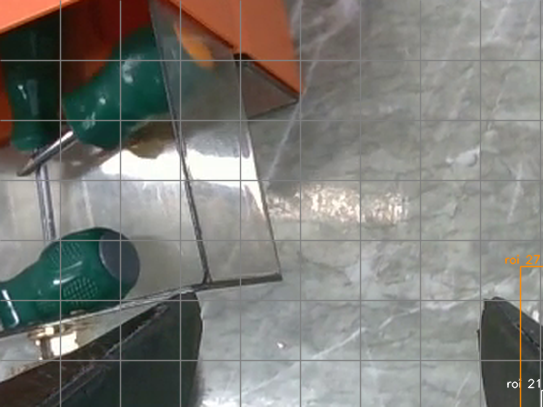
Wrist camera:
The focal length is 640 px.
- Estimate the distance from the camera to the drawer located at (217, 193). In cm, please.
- approx. 22.3 cm
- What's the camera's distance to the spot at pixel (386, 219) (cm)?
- approx. 31.7 cm
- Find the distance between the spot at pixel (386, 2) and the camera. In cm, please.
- approx. 32.9 cm
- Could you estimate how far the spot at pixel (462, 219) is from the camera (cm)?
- approx. 30.2 cm
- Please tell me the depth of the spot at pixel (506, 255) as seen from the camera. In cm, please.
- approx. 29.1 cm
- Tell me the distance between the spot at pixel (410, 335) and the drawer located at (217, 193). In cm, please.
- approx. 13.8 cm
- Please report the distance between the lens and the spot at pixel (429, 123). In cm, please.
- approx. 31.3 cm
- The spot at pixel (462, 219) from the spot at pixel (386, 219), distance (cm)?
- approx. 3.8 cm
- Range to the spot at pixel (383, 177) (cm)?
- approx. 32.0 cm
